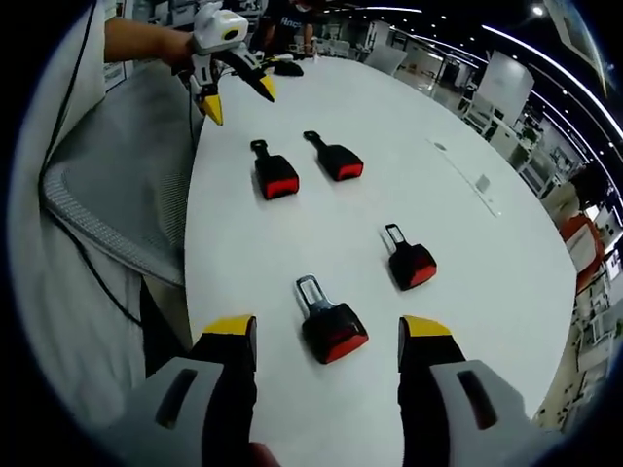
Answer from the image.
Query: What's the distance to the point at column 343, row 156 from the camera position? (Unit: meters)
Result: It's 0.322 meters away.
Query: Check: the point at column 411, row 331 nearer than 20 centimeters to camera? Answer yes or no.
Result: Yes.
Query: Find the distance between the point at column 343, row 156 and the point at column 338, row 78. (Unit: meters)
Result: I'd say 0.748 meters.
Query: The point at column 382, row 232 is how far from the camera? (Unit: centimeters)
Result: The camera is 28.2 centimeters from the point at column 382, row 232.
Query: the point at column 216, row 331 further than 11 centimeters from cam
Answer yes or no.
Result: No.
